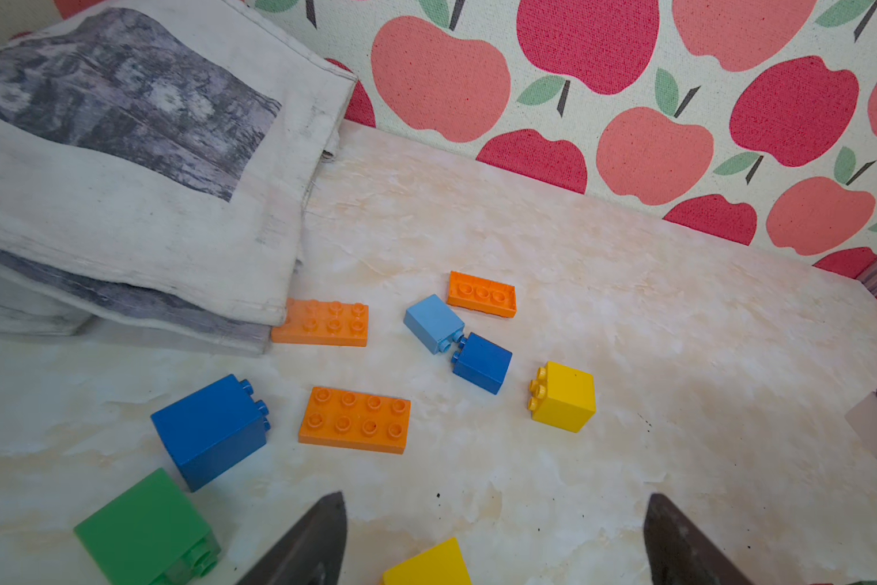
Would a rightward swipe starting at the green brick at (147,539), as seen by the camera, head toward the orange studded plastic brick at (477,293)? Yes
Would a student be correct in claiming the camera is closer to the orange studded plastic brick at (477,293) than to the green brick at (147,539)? No
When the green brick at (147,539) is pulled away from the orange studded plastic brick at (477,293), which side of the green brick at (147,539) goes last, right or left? Right
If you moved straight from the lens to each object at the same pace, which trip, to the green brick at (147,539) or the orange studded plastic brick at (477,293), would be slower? The orange studded plastic brick
